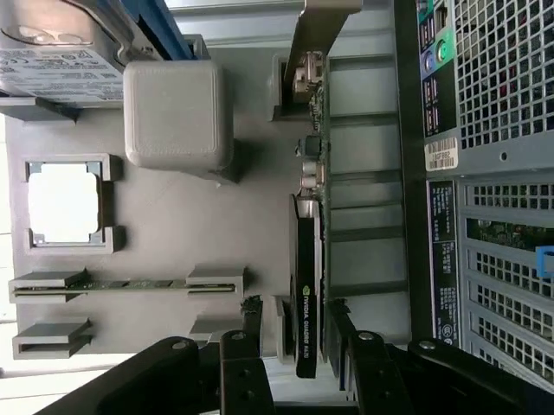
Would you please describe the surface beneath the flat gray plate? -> It is a silvery, metallic-looking surface with long parallel ridges and grooves.
Quick one: depth of the RAM stick at pixel (131, 284)? Answer in millimetres. No need to be exact. Number only. -> 223
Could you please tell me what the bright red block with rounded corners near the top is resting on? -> The block with rounded corners is actually gray, not red, and it sits over a flat gray plate.
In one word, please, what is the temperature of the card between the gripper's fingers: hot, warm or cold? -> Unknown
how far away is the gray holder at pixel (216, 277) from the camera in this shot
Answer in millimetres. No need to be exact. Number only. -> 213
